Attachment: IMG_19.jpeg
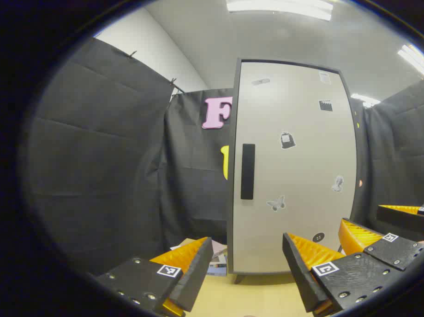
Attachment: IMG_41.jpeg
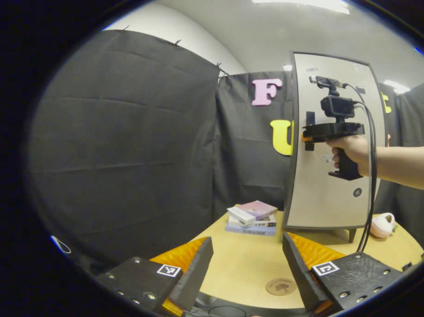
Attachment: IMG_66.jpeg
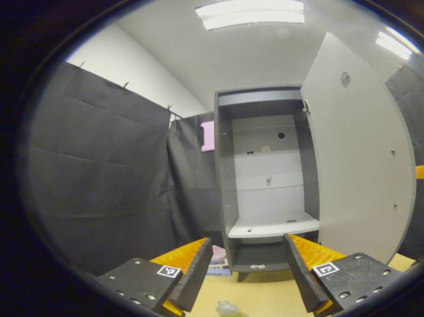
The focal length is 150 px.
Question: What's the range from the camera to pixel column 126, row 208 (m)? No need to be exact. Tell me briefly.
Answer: Estimated at 0.90 m.

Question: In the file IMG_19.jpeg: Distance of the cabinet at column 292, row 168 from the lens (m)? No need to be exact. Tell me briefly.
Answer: Around 0.33 m.

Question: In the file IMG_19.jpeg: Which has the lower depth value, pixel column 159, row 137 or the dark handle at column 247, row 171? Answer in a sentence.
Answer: The dark handle at column 247, row 171 is closer to the camera.

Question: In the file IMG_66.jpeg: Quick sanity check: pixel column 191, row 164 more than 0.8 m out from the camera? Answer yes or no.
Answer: Yes

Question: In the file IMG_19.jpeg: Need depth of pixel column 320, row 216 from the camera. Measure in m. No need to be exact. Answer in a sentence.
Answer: It's about 0.30 m away.

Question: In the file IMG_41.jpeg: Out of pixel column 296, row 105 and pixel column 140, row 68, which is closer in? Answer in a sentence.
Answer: Pixel column 296, row 105 is nearer the lens.

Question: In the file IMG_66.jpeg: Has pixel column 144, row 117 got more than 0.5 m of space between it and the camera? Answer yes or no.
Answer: Yes

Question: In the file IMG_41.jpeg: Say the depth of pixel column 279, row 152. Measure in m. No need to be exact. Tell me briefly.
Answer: About 1.05 m.

